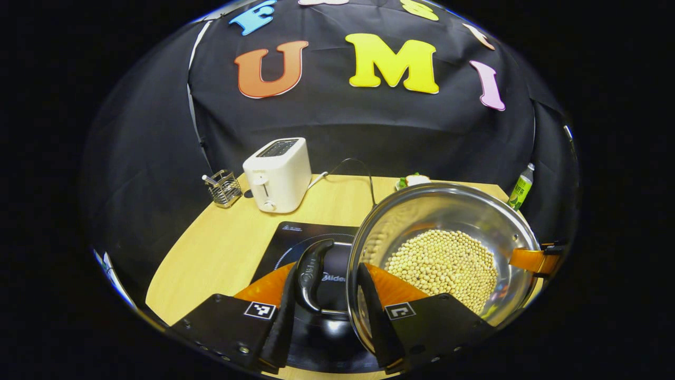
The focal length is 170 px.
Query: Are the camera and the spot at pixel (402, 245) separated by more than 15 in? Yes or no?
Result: No
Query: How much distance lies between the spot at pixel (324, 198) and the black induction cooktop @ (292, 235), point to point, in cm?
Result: 19.2
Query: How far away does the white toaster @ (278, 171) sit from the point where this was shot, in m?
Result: 0.340
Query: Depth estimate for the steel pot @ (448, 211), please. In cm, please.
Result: 19.8
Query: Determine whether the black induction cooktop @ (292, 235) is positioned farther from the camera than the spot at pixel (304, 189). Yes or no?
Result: No
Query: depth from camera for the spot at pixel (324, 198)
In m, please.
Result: 0.466
